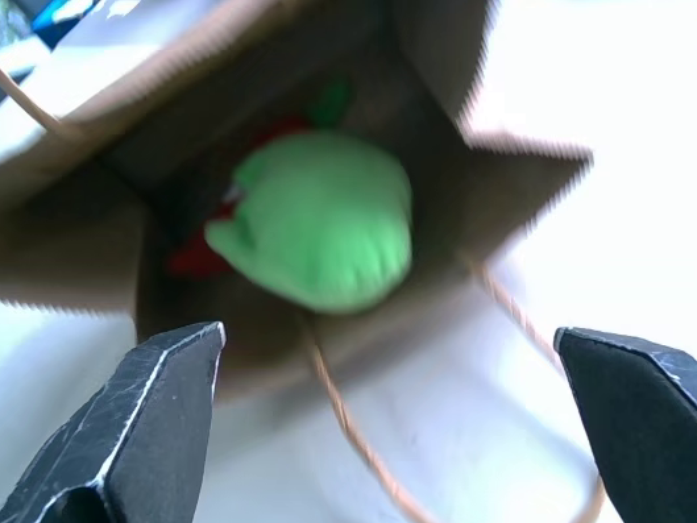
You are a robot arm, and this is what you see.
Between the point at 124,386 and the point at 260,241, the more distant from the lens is the point at 260,241.
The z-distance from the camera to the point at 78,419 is 6.4 centimeters.
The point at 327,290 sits 17.8 centimeters from the camera.
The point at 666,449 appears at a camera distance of 7.0 centimeters.
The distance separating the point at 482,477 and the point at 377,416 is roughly 4.2 centimeters.
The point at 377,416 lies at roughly 18.8 centimeters from the camera.
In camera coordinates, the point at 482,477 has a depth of 16.4 centimeters.
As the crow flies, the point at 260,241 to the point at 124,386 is 12.2 centimeters.
